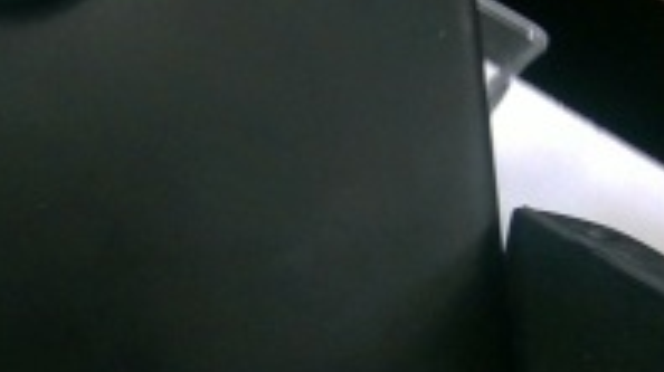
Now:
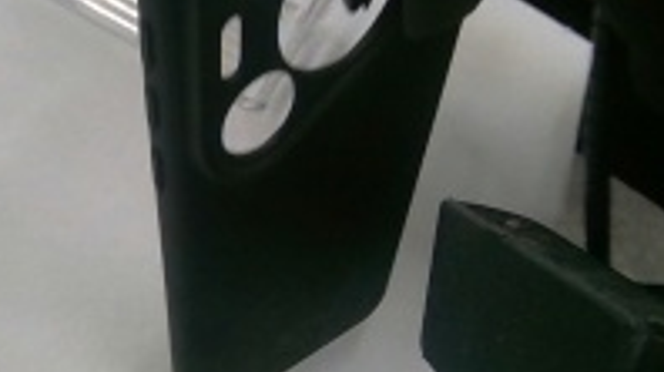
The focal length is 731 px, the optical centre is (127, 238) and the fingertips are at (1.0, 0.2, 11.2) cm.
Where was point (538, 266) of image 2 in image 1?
[638, 282]
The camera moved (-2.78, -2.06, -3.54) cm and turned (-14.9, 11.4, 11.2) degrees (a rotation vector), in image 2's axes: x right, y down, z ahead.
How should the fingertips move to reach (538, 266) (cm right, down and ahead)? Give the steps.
In image 1: (638, 282)
Lens distortion: small
Corrected for the turn = (638, 282) rotated by (14.9, -11.4, -11.2) degrees = (440, 16)
Shift in y = 16 - 266 = -250 px
Pixels from centre = 16 - 238 = -222 px
Depth = (focal length · move down - pixels from centre · move ahead) / shift = (731 · (-2.06) - (-222) · (-3.54)) / (-250) = (-1505.86 - 785.88) / (-250) = -2291.74 / (-250) = 9.2 cm
Right of the camera = (x - centre x) · depth / focal length = (538 - 127) · 9.2 / 731 = 5.2 cm
Down from the camera = (y - centre y) · depth / focal length = (266 - 238) · 9.2 / 731 = 0.4 cm
Offset = (right, down, depth) - fingertips = (5.2, 0.4, 9.2) - (1.0, 0.2, 11.2) = (4.2, 0.2, -2.0) cm
Between the fingers? maybe
